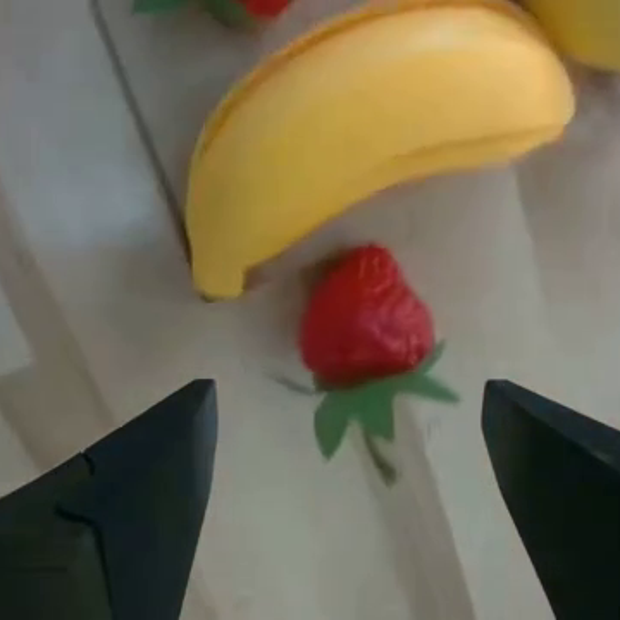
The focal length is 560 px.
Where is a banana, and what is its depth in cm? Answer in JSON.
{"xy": [378, 114], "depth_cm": 11.2}
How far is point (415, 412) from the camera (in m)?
0.159
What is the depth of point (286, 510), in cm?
16.0
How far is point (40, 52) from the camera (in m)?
0.125
